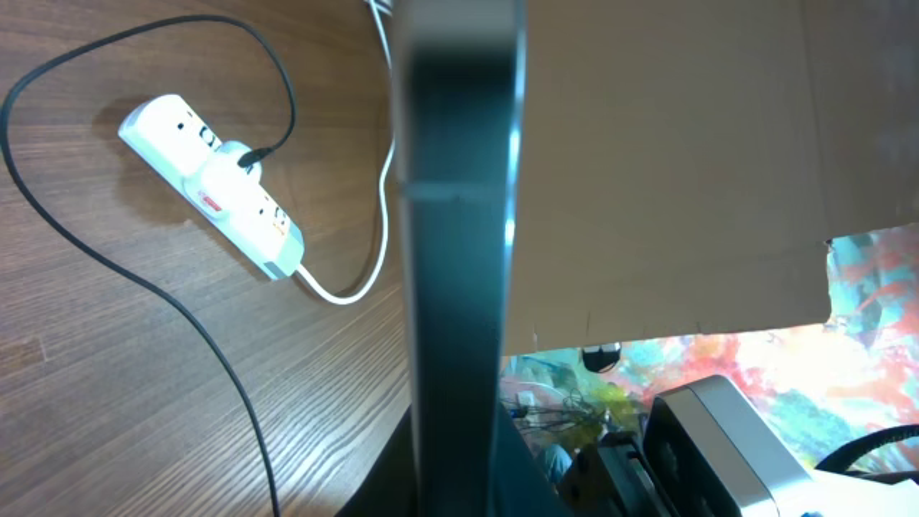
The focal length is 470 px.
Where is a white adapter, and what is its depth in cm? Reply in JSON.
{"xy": [164, 129], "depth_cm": 39.5}
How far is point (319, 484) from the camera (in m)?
0.53
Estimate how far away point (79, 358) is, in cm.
33.6
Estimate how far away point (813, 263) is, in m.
0.80
